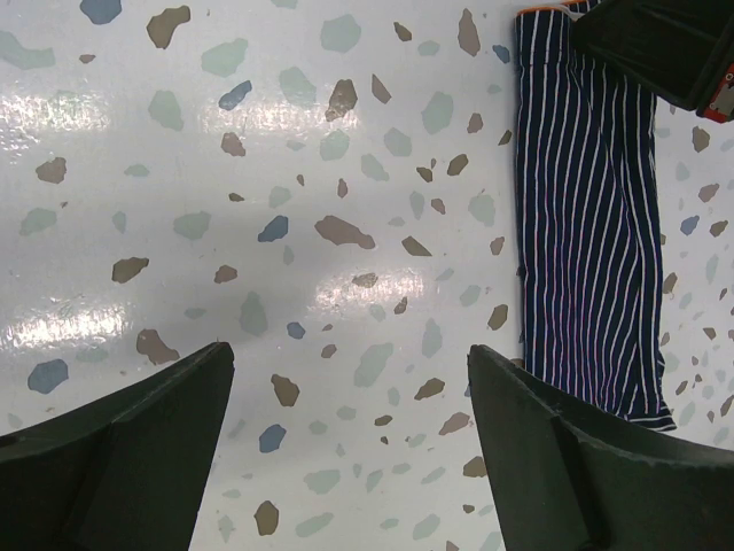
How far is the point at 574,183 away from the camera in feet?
0.829

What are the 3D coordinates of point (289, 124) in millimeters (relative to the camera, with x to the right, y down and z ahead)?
(-37, -68, 195)

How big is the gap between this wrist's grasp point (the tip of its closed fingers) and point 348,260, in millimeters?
77

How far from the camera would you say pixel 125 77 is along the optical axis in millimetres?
169

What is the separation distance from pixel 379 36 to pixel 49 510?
205mm

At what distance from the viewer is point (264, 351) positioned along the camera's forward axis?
21.1 cm

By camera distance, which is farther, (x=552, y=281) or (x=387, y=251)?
(x=552, y=281)

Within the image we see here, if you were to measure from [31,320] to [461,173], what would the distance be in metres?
0.202

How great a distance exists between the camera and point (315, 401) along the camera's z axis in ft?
0.744

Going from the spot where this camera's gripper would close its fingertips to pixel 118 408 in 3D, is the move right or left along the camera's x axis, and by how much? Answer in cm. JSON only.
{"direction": "left", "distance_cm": 4.3}

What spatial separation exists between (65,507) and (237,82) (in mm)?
165

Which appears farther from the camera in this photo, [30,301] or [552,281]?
[552,281]

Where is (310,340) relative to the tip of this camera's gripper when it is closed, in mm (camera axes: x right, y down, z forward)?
(-23, 5, 71)

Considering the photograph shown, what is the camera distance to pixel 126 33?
0.166 meters

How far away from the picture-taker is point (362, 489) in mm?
249

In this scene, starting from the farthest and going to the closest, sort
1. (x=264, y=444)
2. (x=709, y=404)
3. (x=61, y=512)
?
(x=709, y=404), (x=264, y=444), (x=61, y=512)

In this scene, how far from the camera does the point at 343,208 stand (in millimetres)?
212

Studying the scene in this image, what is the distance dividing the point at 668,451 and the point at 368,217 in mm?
169

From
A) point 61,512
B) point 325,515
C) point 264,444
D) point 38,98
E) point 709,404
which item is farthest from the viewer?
point 709,404

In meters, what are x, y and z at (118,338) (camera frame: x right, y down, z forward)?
(-0.107, 0.025, 0.186)

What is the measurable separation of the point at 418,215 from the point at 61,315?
0.533 feet

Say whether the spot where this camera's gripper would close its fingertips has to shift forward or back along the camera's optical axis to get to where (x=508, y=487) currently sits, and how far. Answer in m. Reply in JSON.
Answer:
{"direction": "back", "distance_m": 0.043}

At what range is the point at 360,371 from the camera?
233 millimetres

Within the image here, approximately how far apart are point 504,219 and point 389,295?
0.256ft

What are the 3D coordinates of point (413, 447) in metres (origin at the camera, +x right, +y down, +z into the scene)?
(0.022, 0.096, 0.256)

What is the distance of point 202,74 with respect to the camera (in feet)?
0.585

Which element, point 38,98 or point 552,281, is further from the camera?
point 552,281
